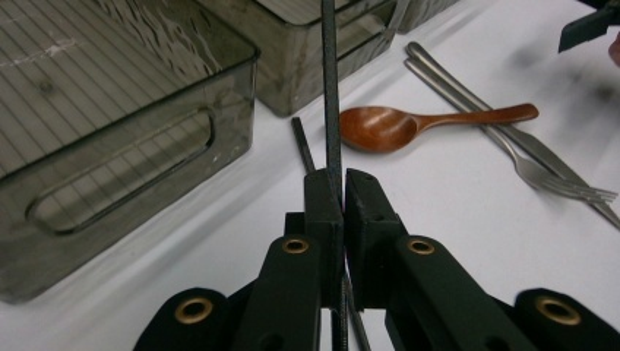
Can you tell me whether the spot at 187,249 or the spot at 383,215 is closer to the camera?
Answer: spot at 383,215
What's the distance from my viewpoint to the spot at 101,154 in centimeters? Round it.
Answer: 13
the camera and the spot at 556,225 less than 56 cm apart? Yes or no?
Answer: Yes
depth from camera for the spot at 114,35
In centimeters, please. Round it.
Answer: 25
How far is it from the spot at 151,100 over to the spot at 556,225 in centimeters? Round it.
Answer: 31
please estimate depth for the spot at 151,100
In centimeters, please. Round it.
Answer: 23
